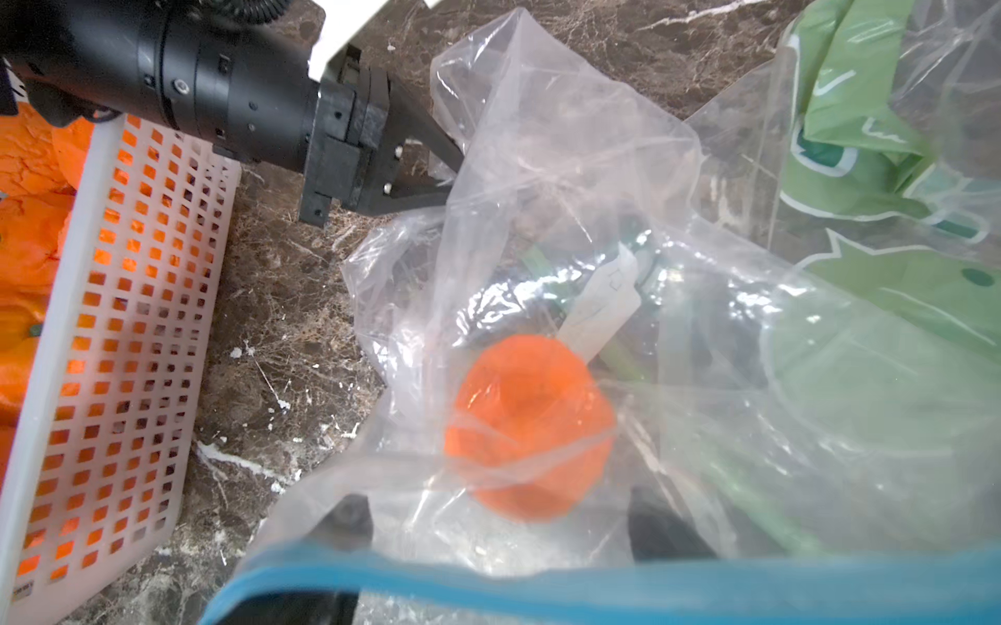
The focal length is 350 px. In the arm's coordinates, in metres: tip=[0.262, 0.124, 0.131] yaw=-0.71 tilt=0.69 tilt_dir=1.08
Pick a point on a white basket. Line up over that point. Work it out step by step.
White basket: pixel (99, 457)
Spot straight below the gripper: (537, 443)
Error right in the picture: about -0.231 m
Error up in the picture: about -0.005 m
Picture right, in the arm's axes = (cos(yaw), sin(yaw)) = (cos(-0.71), sin(-0.71)) = (0.758, -0.652)
Picture up, in the arm's axes = (-sin(yaw), cos(yaw)) = (0.652, 0.758)
Move = error right * picture right + error up * picture up = -0.231 * (0.758, -0.652) + (-0.005) * (0.652, 0.758) = (-0.178, 0.147) m
Goal = tip + move = (0.262, 0.124) + (-0.178, 0.147) = (0.084, 0.271) m
Length of the move = sqrt((-0.178)^2 + 0.147^2) = 0.231 m
Lined up already (within 0.02 m)? 0.231 >= 0.02, so no
